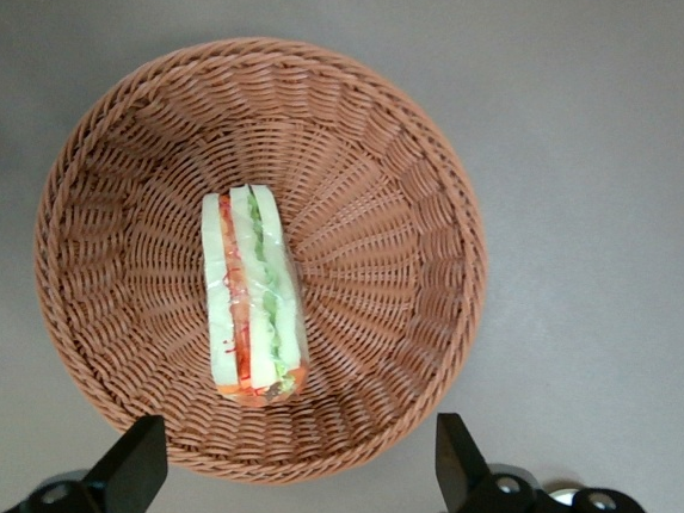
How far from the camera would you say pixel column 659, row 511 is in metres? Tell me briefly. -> Approximately 0.374 m.
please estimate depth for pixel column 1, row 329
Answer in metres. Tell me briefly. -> 0.367 m.
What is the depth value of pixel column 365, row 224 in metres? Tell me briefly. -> Roughly 0.333 m.
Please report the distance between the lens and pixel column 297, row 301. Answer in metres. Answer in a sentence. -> I'd say 0.264 m.
